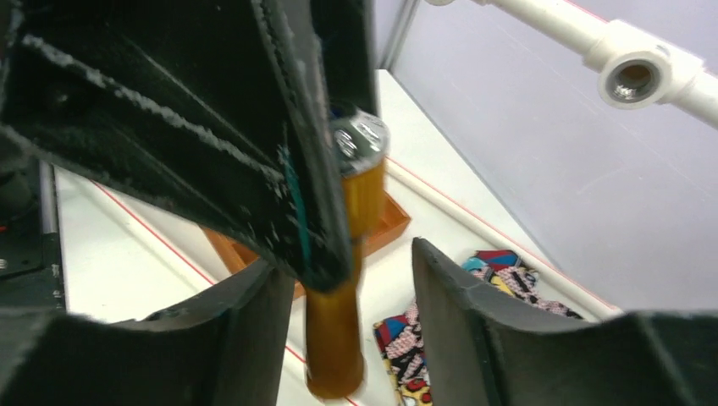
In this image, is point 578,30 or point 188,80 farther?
point 578,30

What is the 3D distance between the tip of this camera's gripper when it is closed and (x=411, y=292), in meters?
0.407

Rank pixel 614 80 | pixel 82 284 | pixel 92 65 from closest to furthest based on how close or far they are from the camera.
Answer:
pixel 92 65, pixel 614 80, pixel 82 284

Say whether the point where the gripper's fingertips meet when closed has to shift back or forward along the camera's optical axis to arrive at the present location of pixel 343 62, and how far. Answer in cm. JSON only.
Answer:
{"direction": "back", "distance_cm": 5.7}

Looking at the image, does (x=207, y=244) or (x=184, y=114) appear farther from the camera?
(x=207, y=244)

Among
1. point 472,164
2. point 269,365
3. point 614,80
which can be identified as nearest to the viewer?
point 269,365

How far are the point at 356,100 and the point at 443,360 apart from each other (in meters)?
0.075

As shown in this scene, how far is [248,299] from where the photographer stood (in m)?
0.086

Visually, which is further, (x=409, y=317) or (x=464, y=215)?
(x=464, y=215)

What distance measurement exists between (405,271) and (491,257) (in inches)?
5.54

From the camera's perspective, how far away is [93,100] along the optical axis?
8.0 cm

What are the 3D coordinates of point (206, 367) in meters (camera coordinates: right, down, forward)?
(-0.026, 0.028, 0.063)

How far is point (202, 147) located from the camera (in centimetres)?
8.4

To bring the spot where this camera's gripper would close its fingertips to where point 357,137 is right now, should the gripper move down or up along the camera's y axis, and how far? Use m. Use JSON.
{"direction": "up", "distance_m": 0.034}

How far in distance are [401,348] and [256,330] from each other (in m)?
0.390

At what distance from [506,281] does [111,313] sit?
50.9 centimetres

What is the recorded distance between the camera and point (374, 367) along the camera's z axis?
44.6 centimetres

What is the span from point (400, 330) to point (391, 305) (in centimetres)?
5.7

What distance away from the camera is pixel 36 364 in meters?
0.034

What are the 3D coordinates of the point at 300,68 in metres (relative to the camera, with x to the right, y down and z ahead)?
(-0.012, -0.028, 0.074)

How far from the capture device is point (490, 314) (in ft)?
0.241

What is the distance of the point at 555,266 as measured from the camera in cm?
65.2

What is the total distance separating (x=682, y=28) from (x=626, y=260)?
1.103ft

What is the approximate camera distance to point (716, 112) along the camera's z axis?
23.9 cm

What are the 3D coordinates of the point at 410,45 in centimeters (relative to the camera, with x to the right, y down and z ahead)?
(13.0, -39.1, 89.4)

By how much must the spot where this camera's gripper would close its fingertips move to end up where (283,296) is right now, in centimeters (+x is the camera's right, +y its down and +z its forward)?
(-2.4, 1.5, -2.5)

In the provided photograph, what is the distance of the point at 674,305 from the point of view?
53.8 cm
